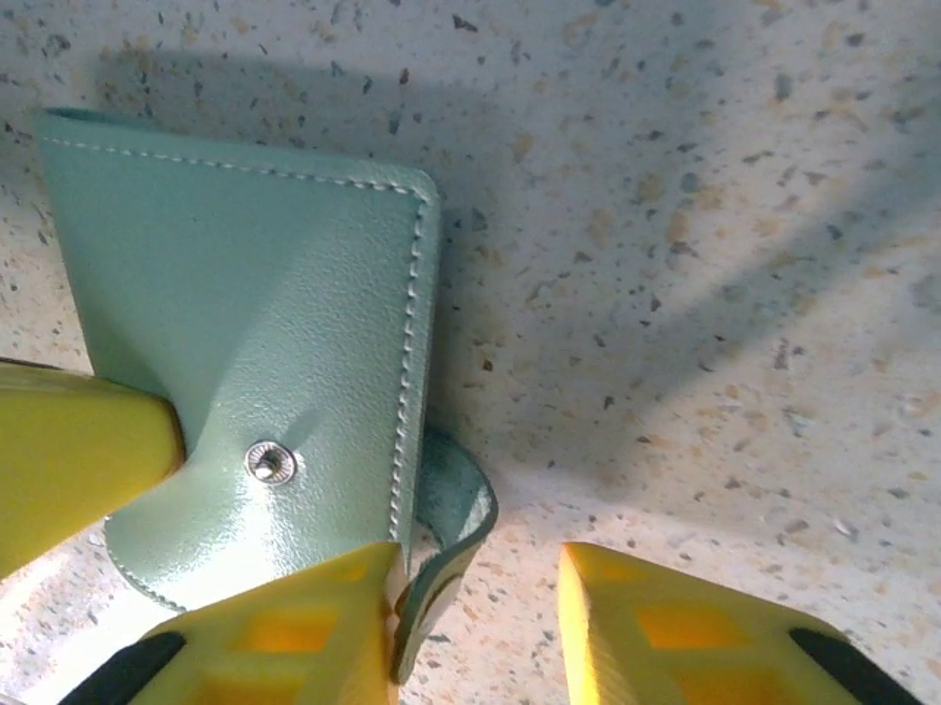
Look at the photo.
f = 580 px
How much farther forward along the gripper's pointing direction is the holder seen at (250,279) than the fingertips? No need to be exact. Spell it out.
Twenty-three millimetres.
Up or down, and how much, to bring the fingers in line with the holder seen at (250,279) in the wrist camera picture? No need to be exact. Spell it out.
Forty-two millimetres up.
From the wrist camera view, is the holder seen at (250,279) on the gripper's left side? Reply YES or NO.
YES.
